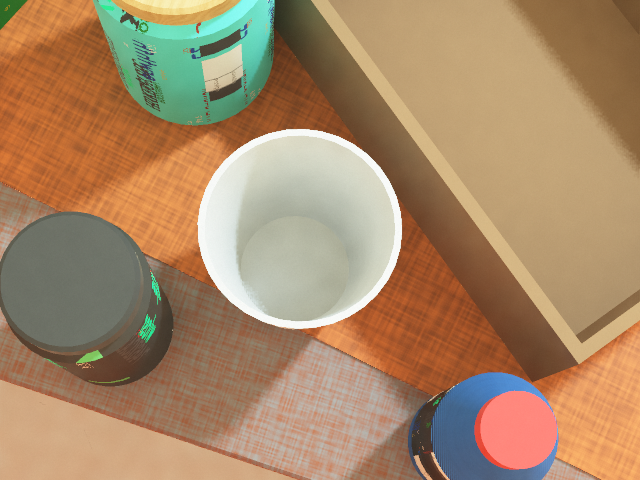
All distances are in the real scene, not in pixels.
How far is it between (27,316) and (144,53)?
134 millimetres

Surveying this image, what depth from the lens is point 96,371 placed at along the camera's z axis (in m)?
0.497

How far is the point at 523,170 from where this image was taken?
0.605m

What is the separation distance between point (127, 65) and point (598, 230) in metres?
0.258

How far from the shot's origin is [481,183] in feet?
1.976

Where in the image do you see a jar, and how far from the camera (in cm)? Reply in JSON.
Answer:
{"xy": [85, 298], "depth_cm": 44.6}

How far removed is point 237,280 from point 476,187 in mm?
138

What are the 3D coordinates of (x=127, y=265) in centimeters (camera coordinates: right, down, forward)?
(-7.6, 1.0, 45.0)

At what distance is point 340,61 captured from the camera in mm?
544

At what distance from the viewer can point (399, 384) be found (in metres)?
0.583

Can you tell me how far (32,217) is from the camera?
0.592 meters

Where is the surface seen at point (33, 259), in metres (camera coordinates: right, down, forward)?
(-0.113, 0.008, 0.449)

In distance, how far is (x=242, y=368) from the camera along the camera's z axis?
58.1 cm

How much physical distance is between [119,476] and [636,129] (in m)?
0.744

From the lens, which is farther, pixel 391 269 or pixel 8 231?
pixel 8 231

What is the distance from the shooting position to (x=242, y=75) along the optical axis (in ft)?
1.815

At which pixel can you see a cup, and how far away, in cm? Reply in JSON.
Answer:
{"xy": [299, 228], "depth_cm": 59.2}

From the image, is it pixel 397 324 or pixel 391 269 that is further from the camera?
pixel 397 324
